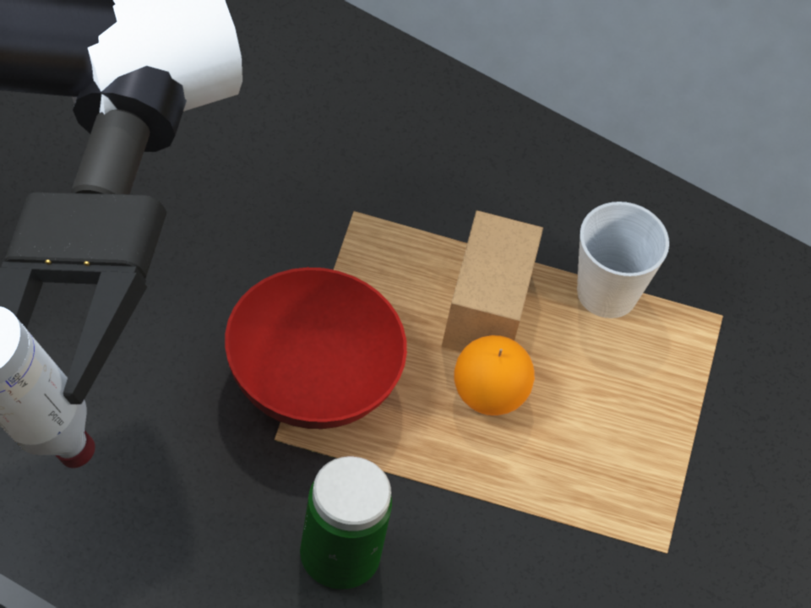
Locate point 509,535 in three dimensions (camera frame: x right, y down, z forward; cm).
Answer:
(9.3, 20.6, 223.1)

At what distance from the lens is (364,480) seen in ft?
6.913

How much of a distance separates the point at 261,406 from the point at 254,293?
11.9 centimetres

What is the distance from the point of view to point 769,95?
363.3cm

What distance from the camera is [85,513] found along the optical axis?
219.7 centimetres

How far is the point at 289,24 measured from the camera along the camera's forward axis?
8.284 feet

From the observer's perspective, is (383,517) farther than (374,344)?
No

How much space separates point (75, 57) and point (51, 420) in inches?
11.63

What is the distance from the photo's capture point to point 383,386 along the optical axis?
2.266 meters

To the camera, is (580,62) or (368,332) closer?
(368,332)

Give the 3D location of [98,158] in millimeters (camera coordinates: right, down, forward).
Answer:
(-240, -114, 1960)

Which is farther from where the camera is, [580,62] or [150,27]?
[580,62]

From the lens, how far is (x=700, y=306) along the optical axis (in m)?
2.391

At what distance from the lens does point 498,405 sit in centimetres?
225.6

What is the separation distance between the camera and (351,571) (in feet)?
7.055

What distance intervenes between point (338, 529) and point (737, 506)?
1.305ft

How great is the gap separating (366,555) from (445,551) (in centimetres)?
10.7
